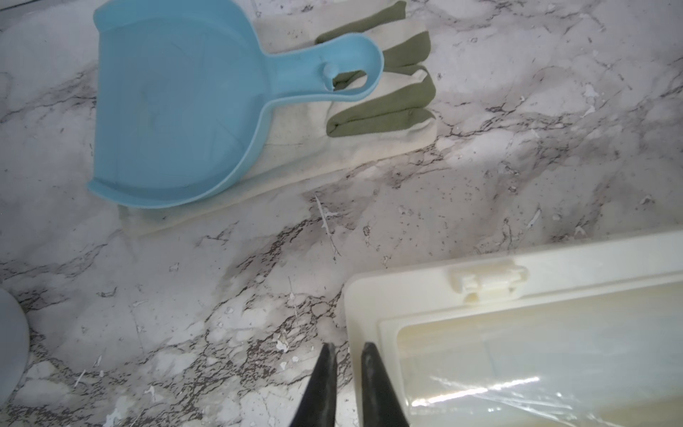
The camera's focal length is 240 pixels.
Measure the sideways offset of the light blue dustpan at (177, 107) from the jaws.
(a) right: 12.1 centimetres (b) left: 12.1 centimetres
b
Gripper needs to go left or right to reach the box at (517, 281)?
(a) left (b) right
b
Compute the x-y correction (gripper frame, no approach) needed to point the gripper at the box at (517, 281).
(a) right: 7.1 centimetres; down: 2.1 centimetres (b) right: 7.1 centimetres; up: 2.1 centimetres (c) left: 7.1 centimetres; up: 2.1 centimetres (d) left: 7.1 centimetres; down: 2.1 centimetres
b
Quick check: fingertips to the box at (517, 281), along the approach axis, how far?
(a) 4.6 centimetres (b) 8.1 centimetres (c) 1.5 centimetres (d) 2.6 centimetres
c
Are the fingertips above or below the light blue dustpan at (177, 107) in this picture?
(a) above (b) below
b
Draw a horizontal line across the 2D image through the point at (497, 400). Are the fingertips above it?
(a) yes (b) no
a
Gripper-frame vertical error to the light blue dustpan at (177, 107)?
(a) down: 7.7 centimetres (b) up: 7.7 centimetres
b
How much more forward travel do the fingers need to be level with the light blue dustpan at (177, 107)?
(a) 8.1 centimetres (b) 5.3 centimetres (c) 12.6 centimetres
c
